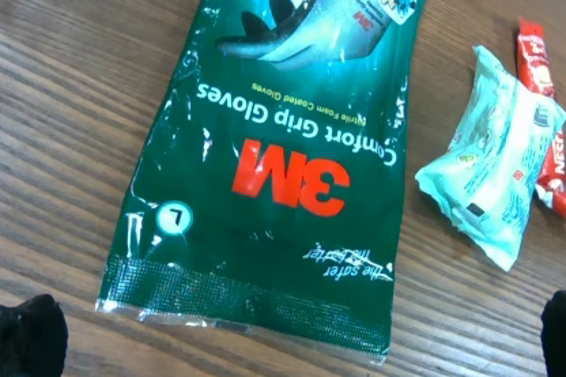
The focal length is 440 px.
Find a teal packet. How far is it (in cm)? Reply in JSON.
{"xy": [253, 251], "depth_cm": 21.2}
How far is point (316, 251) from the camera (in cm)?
21.9
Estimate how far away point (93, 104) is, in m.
0.211
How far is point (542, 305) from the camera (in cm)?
28.7
